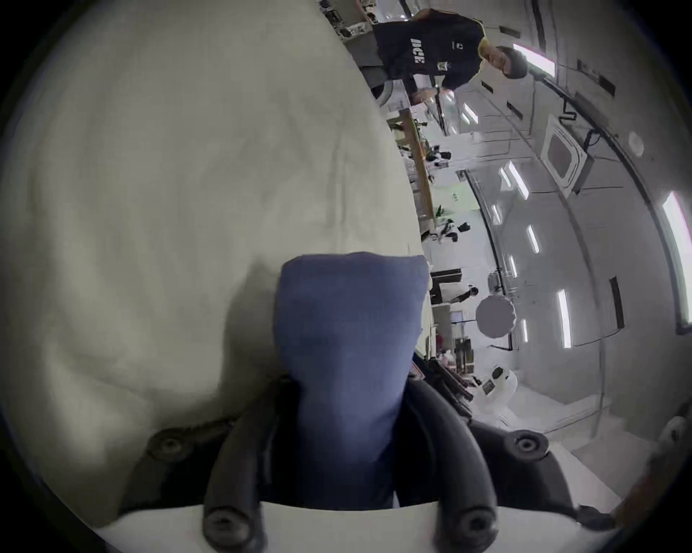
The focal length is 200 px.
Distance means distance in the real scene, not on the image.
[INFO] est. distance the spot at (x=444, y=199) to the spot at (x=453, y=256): 151 centimeters.
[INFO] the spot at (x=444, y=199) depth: 471 centimeters.
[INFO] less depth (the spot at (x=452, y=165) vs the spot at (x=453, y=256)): The spot at (x=453, y=256).
